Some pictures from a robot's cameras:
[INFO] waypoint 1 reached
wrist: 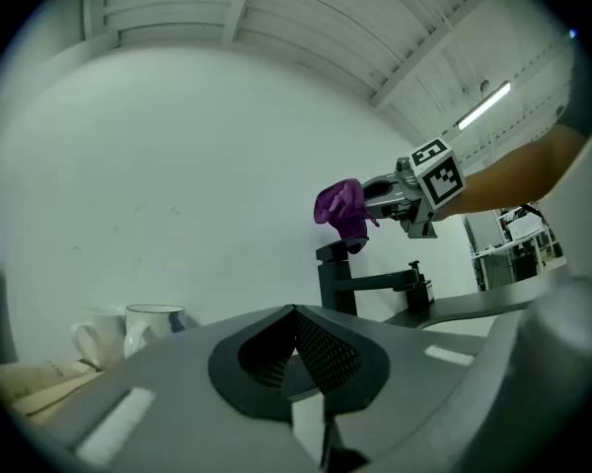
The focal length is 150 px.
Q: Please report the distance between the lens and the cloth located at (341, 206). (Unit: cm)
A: 22.8 cm
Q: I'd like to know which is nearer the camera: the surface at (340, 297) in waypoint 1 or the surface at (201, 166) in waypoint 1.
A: the surface at (340, 297) in waypoint 1
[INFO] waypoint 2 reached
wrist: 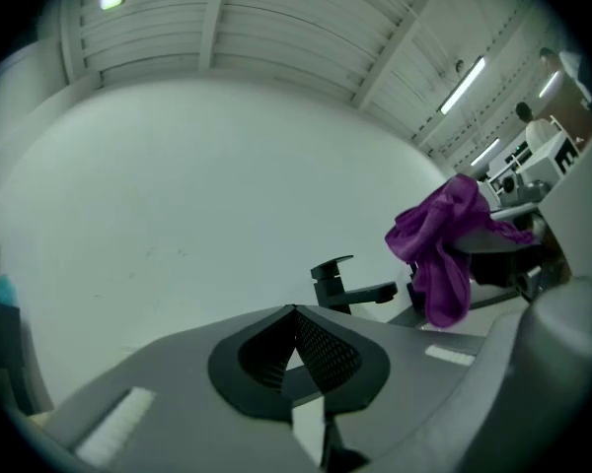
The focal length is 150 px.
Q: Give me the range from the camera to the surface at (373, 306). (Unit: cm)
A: 34.8 cm
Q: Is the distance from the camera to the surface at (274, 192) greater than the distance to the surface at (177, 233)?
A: yes
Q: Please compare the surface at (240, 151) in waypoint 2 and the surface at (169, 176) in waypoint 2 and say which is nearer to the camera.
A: the surface at (169, 176) in waypoint 2
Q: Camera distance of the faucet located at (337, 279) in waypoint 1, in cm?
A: 22.2 cm
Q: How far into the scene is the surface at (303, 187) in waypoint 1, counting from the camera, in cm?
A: 36.1 cm
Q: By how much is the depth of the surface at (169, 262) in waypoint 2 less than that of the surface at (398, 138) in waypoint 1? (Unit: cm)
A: 90.8 cm
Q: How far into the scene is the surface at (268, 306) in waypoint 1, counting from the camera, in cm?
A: 23.9 cm
